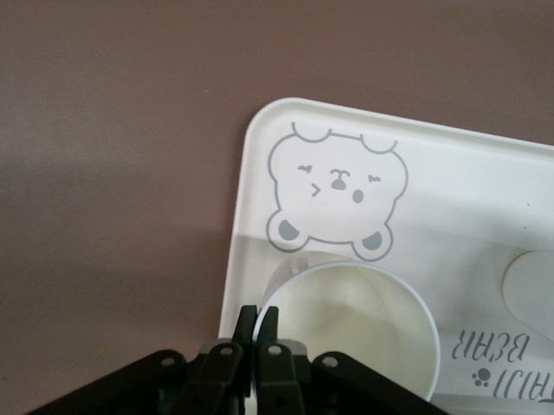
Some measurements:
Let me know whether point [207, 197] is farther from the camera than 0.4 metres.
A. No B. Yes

A.

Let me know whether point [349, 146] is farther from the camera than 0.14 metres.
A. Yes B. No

A.

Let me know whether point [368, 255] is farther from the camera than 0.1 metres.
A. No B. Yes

B.

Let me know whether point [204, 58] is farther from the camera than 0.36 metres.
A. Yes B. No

B.

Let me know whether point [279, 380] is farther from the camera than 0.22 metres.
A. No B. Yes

A.

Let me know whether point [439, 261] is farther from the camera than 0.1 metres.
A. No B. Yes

B.

